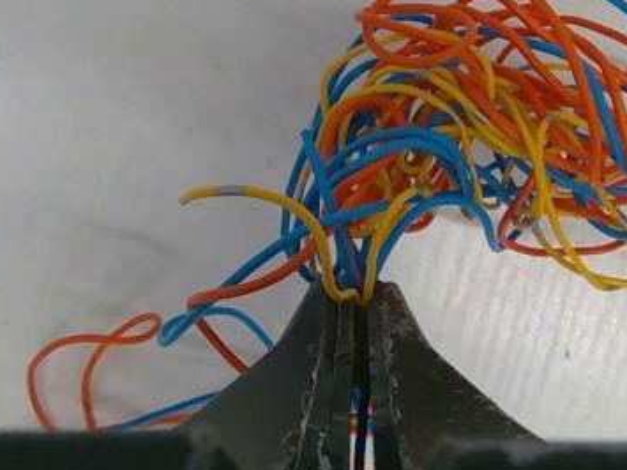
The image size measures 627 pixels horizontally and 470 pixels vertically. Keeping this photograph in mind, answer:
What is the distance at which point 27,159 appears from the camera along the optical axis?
21.2 centimetres

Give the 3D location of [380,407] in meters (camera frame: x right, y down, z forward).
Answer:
(0.007, 0.019, 0.088)

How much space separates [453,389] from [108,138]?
0.473 feet

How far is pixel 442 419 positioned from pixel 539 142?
0.309 ft

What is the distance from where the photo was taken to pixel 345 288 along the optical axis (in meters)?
0.138

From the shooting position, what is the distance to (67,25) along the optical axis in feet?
0.687

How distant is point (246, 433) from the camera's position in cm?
7.9

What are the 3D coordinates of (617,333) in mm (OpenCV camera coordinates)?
(82, 26, 208)

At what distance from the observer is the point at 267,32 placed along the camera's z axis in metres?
0.207

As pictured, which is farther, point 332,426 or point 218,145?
point 218,145

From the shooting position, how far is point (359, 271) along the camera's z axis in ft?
0.475

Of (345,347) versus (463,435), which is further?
(345,347)

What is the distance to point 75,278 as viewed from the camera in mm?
213

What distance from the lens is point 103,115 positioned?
21.0 centimetres

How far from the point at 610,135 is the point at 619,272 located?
0.053 metres

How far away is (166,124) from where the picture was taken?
0.687 feet

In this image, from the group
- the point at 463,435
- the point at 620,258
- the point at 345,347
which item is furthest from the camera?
the point at 620,258

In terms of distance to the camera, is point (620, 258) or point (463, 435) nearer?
point (463, 435)

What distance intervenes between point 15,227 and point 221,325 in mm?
61

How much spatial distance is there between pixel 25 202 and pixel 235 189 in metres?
0.057

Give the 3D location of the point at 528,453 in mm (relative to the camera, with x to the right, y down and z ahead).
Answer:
(10, 10, 35)

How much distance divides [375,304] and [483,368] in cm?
9.2

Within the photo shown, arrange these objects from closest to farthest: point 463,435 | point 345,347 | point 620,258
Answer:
1. point 463,435
2. point 345,347
3. point 620,258
